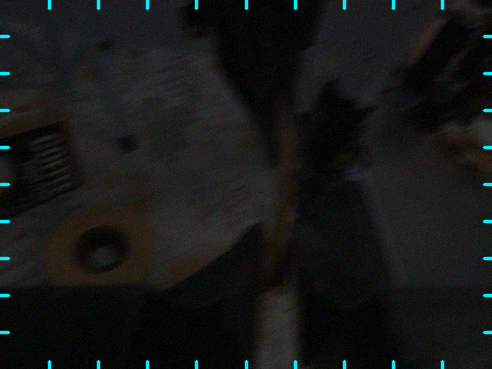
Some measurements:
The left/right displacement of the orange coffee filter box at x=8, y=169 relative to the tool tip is 29.5 centimetres to the left.
